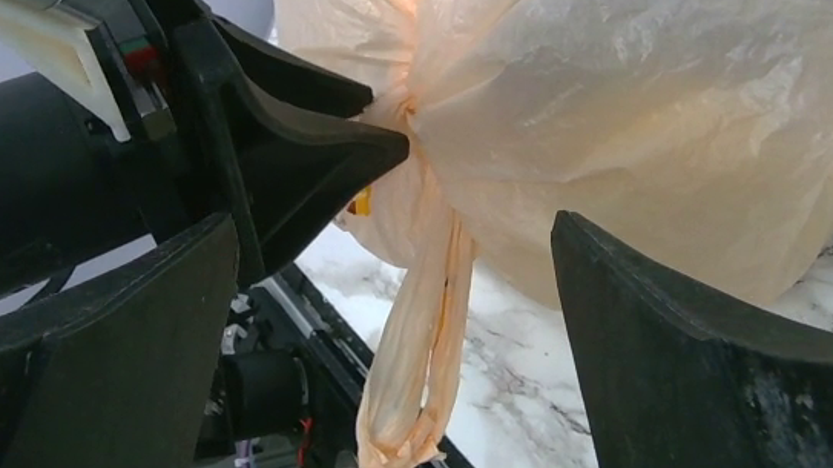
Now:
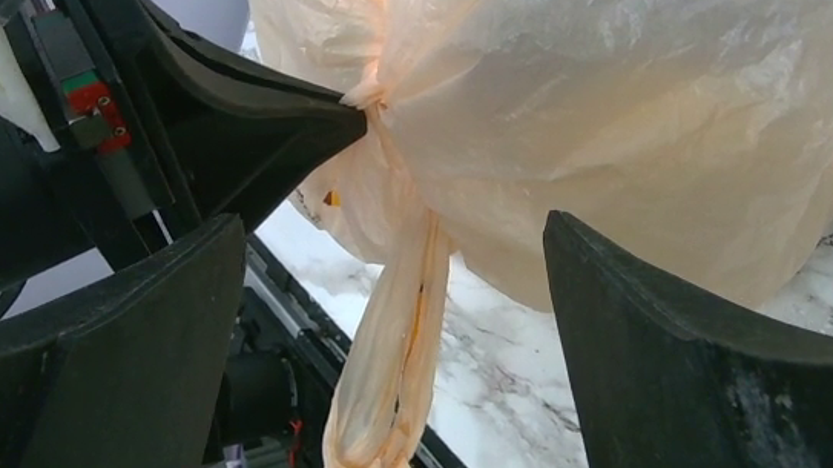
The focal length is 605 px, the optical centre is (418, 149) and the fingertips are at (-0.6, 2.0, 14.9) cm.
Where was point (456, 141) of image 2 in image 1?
[479, 145]
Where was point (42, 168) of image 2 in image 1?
[112, 156]
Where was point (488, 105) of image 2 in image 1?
[510, 111]
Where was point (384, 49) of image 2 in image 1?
[413, 57]
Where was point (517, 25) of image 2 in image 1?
[538, 38]
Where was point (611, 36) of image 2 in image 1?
[624, 50]
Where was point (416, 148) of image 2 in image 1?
[442, 150]
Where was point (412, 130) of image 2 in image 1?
[438, 134]
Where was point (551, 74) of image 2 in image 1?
[568, 84]
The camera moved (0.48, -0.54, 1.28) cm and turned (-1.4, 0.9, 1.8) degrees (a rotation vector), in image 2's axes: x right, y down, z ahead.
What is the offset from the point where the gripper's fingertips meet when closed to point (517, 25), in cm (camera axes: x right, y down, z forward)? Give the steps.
In image 1: (538, 38)
Lens distortion: small, but the parallax is too slight for a reliable depth
Depth ≈ 16.6 cm
Right of the camera = (x - centre x) · depth / focal length = (517 - 418) · 16.6 / 605 = 2.7 cm
Down from the camera = (y - centre y) · depth / focal length = (25 - 149) · 16.6 / 605 = -3.4 cm
Offset = (right, down, depth) - fingertips = (2.7, -3.4, 16.6) - (-0.6, 2.0, 14.9) = (3.3, -5.4, 1.7) cm
If I closed now, would that point be between the fingertips? no
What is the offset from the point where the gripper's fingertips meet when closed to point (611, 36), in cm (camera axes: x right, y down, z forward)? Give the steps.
In image 1: (624, 50)
Lens distortion: small
Corrected for the turn = (624, 50) rotated by (1.4, -0.9, -1.8) degrees = (611, 29)
Parallax in y = 29 - 36 = -7 px, too small to triangulate
Depth ≈ 16.0 cm
Right of the camera = (x - centre x) · depth / focal length = (611 - 418) · 16.0 / 605 = 5.1 cm
Down from the camera = (y - centre y) · depth / focal length = (36 - 149) · 16.0 / 605 = -3.0 cm
Offset = (right, down, depth) - fingertips = (5.1, -3.0, 16.0) - (-0.6, 2.0, 14.9) = (5.7, -5.0, 1.1) cm
If I closed now, would that point be between the fingertips? no
